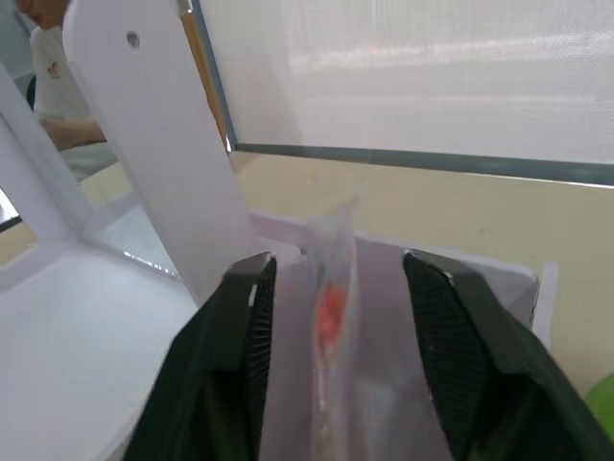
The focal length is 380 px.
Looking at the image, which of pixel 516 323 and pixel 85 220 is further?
pixel 85 220

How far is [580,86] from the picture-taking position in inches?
17.72

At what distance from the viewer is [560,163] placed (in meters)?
0.497

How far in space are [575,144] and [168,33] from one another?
535 millimetres

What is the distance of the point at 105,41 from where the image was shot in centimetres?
9.6

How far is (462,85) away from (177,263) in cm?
50.9

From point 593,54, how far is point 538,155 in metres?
0.128

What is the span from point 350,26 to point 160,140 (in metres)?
0.526

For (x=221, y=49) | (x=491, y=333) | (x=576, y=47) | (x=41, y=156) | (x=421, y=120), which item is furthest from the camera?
(x=221, y=49)

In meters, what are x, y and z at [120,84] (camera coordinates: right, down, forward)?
(-0.051, -0.038, 0.101)

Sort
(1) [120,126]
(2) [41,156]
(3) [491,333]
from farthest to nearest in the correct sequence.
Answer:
(2) [41,156], (1) [120,126], (3) [491,333]

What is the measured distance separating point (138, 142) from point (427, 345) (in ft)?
0.307

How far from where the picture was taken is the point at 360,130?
2.097ft

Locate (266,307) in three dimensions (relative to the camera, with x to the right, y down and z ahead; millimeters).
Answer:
(-9, 17, 81)

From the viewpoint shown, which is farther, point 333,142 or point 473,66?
point 333,142

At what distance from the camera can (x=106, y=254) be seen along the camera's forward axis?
0.239 metres

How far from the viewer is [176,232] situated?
12.3 cm

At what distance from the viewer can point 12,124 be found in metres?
0.207

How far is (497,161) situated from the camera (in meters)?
0.538

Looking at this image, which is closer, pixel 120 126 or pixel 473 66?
pixel 120 126

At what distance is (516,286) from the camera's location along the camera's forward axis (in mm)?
138

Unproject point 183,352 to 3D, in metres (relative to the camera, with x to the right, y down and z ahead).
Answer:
(-0.022, 0.022, 0.065)

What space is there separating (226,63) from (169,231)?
0.683 meters
